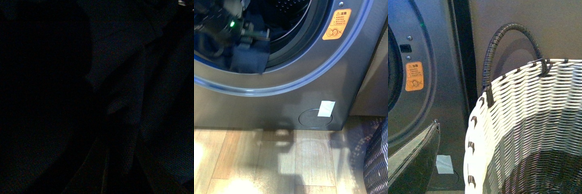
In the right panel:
The side offset from the fingertips to the woven basket located at (541, 103) works out to three inches to the right.
The approach-axis offset between the TCP and the washing machine located at (437, 33) is ten inches.
The horizontal offset in the image from the tool tip to the washing machine located at (437, 33) is five inches to the left.
The axial distance from the jaws to the woven basket located at (541, 103) is ten inches.
